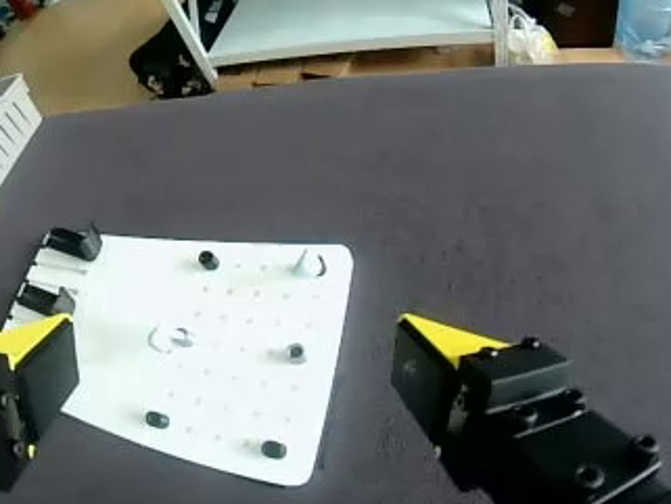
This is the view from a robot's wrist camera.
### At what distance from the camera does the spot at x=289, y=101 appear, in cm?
40.0 cm

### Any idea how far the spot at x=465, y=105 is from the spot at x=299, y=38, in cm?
131.7 cm

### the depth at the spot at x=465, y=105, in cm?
34.8 cm

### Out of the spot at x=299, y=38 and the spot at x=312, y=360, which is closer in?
the spot at x=312, y=360

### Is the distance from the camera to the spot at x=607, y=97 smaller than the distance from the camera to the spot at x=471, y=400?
no

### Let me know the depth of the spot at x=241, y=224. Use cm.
33.7 cm

